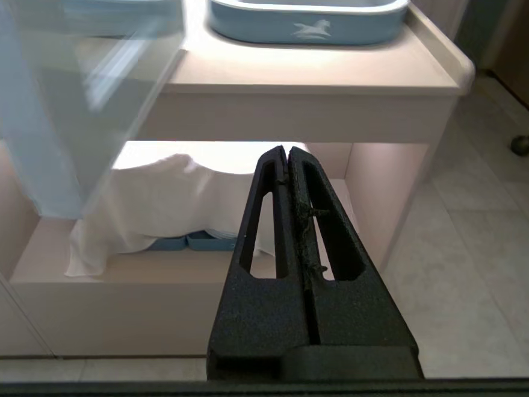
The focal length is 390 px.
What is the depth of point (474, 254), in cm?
143.7
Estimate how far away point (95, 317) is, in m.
0.949
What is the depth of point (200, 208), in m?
0.816
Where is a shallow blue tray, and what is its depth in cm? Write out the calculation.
Position in the image: (307, 18)
Edges: (206, 4), (408, 4)
Apparent size = 408 − 206 = 202 px
Real size ≈ 31.8 cm
Distance from the camera = focal length × real size ÷ apparent size = 390 × 31.8 ÷ 202 = 61.4 cm
